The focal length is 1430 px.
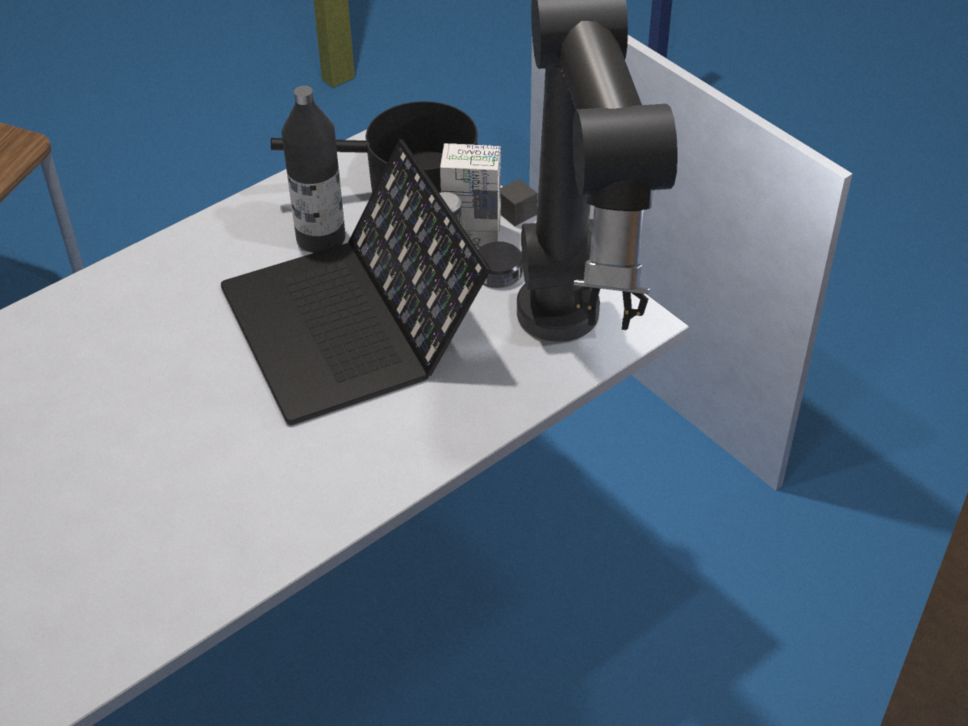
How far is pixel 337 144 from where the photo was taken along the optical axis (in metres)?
2.52

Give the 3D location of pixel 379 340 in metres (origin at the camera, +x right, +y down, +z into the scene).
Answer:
(-0.171, -0.036, 2.341)

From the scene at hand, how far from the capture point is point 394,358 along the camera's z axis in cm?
231.2

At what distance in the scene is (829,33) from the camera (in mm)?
4202

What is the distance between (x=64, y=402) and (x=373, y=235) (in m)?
0.58

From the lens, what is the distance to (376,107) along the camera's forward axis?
13.032 ft

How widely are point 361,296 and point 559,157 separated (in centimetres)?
50.7

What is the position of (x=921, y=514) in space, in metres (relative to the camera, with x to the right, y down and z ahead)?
(0.909, 0.314, 2.980)

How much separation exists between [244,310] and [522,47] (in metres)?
2.02

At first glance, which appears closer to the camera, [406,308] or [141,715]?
[406,308]

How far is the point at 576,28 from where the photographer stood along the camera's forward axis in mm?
1846

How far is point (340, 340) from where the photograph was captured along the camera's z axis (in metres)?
2.34

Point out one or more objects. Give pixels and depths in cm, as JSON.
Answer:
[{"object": "can", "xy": [502, 263], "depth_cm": 243.4}, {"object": "laptop", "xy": [363, 300], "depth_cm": 240.6}]

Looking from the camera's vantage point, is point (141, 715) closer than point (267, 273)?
No

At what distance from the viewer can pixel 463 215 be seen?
2463 mm

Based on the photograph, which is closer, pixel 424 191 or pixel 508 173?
pixel 424 191

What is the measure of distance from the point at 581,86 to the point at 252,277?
847mm

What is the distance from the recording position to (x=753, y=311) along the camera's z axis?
2.79 metres
